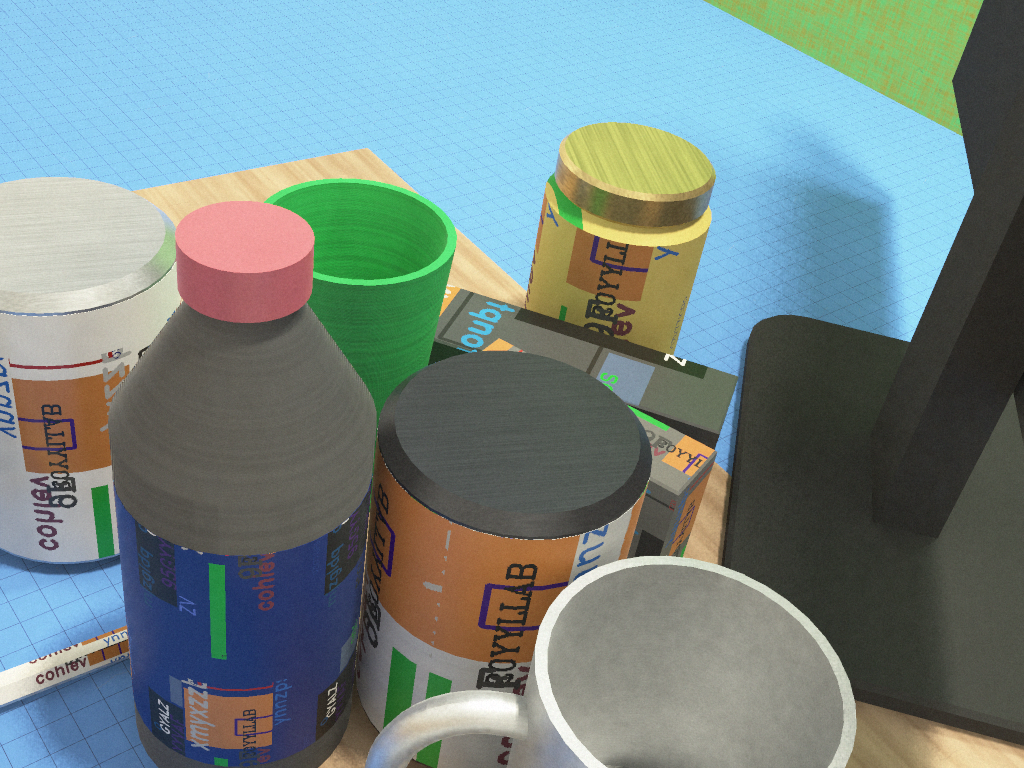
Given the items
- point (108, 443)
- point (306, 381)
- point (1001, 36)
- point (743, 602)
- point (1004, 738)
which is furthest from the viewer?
point (1001, 36)

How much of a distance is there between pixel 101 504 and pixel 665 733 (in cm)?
19.1

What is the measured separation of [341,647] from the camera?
0.323 meters

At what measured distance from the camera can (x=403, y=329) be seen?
1.231 ft

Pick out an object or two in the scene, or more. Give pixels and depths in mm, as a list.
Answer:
- bottle (242, 504): 266 mm
- jar (622, 232): 449 mm

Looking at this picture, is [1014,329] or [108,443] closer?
[108,443]

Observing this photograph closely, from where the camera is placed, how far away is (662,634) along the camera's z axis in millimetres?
320

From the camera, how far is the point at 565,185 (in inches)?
17.94

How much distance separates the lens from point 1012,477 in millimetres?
487

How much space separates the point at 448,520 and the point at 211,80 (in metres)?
0.490

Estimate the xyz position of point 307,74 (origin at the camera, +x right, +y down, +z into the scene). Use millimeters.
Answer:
(-126, -190, 723)

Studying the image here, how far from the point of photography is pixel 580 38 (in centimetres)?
83.1

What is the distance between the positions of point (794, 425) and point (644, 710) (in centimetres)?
18.9

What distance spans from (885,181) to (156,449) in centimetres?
56.5

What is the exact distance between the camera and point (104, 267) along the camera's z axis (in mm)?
342

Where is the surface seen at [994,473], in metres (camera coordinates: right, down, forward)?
(0.200, 0.037, 0.488)

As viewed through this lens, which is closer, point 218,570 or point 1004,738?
point 218,570

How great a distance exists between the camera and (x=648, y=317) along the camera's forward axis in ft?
1.549
